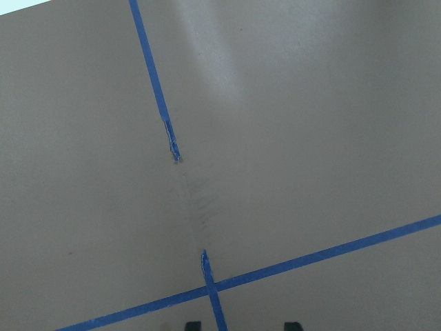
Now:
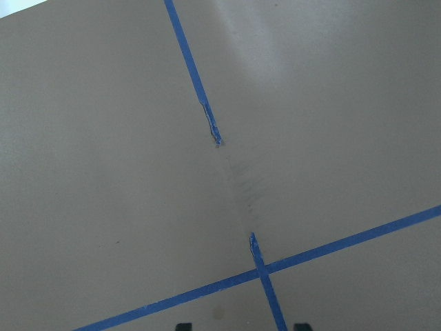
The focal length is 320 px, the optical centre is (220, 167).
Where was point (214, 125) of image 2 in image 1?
[174, 141]
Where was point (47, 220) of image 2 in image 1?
[0, 228]
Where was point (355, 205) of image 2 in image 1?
[305, 227]
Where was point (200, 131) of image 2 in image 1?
[160, 147]
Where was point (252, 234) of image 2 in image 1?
[204, 251]
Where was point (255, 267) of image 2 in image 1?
[204, 284]
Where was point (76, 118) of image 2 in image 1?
[38, 127]
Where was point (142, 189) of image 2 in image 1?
[98, 201]
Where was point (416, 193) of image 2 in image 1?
[364, 218]
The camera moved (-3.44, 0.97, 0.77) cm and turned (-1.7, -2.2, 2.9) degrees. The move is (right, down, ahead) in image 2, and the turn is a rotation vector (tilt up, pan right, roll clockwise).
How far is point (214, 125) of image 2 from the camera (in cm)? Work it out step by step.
Match in image 1: (174, 141)
Lens distortion: small
Corrected for the turn = (174, 141) rotated by (1.7, 2.2, -2.9) degrees = (185, 134)
Parallax in x = 185 - 214 = -29 px
Pixels from centre = 185 - 220 = -35 px
Depth = (focal length * move right - pixels from centre * move ahead) / parallax = (320 * (-3.44) - (-35) * 0.77) / (-29) = (-1100.8 - (-26.95)) / (-29) = -1073.85 / (-29) = 37.0 cm
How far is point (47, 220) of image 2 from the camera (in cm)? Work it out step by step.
Match in image 1: (0, 228)
Lens distortion: small
Corrected for the turn = (0, 228) rotated by (1.7, 2.2, -2.9) degrees = (22, 227)
Parallax in x = 22 - 47 = -25 px
Pixels from centre = 22 - 220 = -198 px
Depth = (focal length * move right - pixels from centre * move ahead) / parallax = (320 * (-3.44) - (-198) * 0.77) / (-25) = (-1100.8 - (-152.46)) / (-25) = -948.34 / (-25) = 37.9 cm
